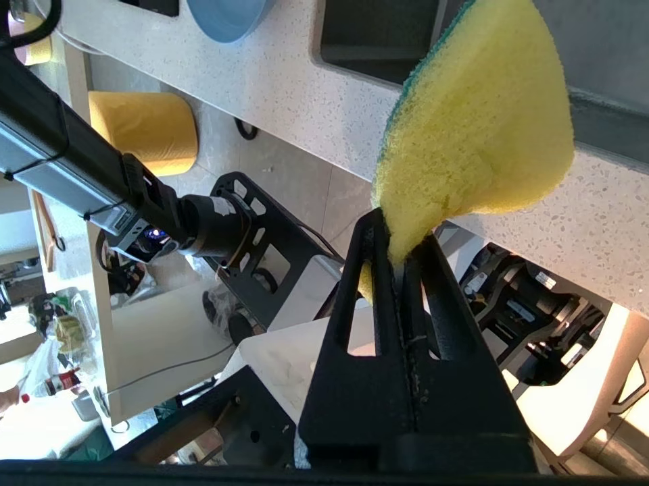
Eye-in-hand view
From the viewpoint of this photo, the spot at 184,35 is 66 cm away.
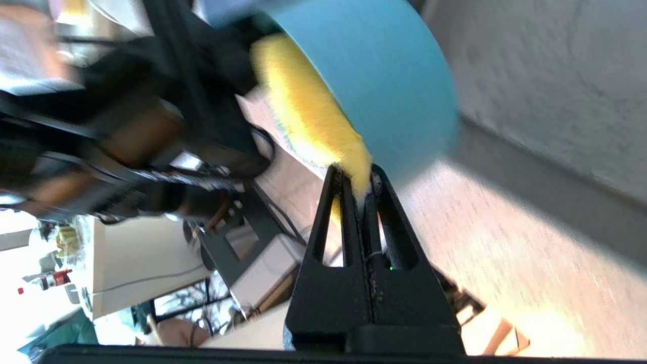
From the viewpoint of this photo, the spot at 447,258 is 33 cm away.
